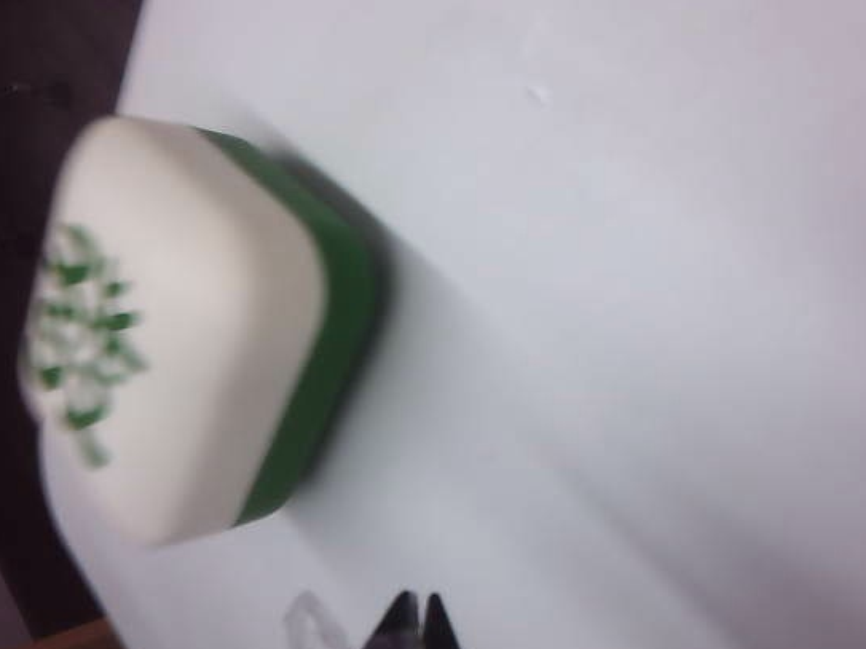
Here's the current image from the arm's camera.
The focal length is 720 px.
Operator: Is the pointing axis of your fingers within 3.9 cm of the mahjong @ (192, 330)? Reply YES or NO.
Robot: NO
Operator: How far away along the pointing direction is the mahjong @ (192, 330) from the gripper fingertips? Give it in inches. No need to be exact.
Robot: 3 in
